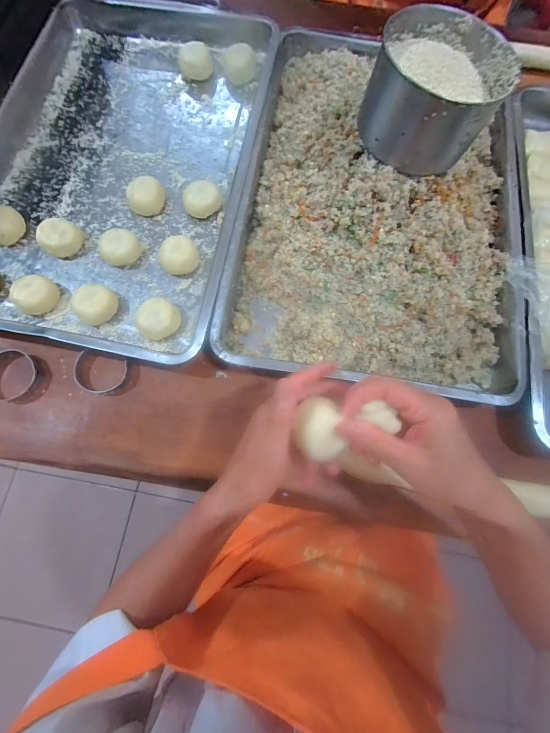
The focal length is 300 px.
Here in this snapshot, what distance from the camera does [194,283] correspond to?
437mm

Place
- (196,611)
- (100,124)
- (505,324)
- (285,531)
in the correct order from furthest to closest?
(100,124) → (285,531) → (505,324) → (196,611)

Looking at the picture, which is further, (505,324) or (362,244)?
(505,324)

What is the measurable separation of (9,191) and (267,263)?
40.7 centimetres

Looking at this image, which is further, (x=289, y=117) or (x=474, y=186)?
(x=289, y=117)

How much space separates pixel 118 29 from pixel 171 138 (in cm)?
25.8

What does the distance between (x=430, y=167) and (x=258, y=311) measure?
269 mm

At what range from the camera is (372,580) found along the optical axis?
407 mm

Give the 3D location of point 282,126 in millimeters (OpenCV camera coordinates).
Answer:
(11, -386, 478)

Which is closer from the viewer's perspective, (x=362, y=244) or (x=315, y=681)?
(x=315, y=681)

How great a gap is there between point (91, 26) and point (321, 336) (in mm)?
721

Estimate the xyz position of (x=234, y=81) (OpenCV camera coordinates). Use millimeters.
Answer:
(-69, -491, 512)

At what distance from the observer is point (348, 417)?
21.7 cm

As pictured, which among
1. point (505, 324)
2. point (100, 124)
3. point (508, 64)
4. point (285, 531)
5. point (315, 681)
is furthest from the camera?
point (100, 124)

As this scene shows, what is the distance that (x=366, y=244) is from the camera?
0.354m

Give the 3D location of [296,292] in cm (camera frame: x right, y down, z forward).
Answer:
(3.0, -10.0, 40.4)

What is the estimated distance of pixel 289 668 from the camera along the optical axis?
0.218 meters

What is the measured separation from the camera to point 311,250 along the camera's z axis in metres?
0.392

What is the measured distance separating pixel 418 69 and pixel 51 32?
0.653 meters

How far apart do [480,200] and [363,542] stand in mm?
526

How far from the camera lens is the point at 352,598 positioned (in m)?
0.388

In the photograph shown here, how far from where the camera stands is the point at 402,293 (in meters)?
0.358

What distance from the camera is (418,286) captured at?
13.96 inches
